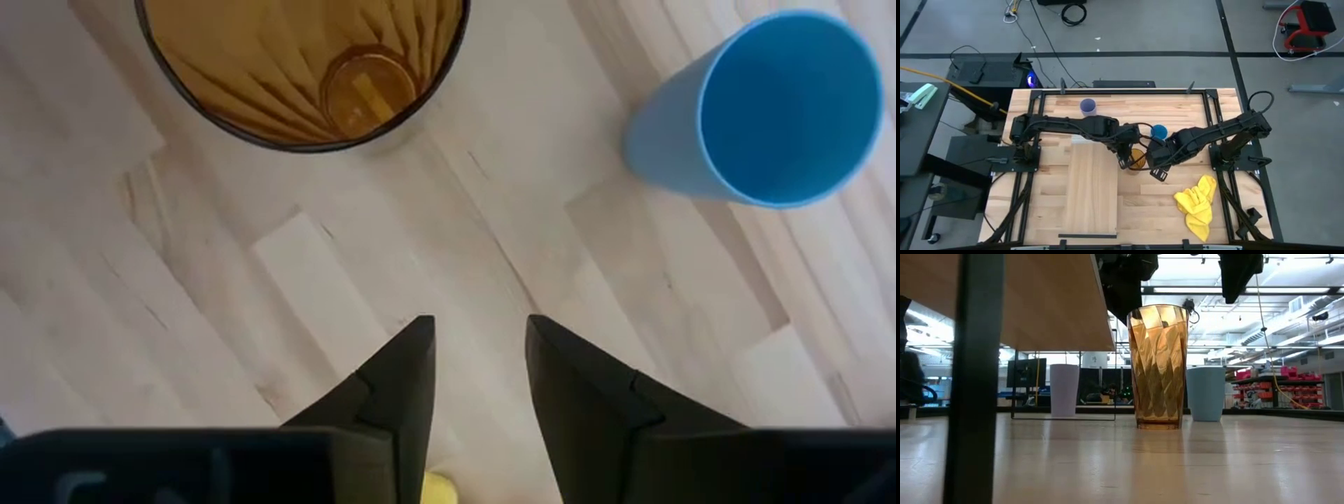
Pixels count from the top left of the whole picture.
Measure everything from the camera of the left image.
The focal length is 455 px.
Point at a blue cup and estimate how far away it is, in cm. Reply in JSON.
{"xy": [764, 113], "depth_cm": 23.7}
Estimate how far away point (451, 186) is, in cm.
28.4
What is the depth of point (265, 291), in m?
0.289
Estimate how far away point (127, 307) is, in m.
0.287
